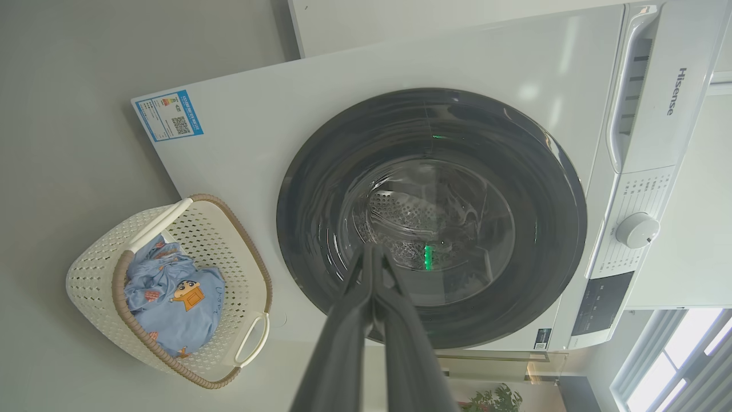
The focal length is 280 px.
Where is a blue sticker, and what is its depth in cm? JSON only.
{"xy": [166, 110], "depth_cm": 43.6}
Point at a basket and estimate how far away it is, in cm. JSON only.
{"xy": [197, 222], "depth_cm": 49.1}
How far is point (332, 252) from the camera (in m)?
0.519
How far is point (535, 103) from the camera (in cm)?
35.5
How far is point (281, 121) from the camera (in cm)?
41.9
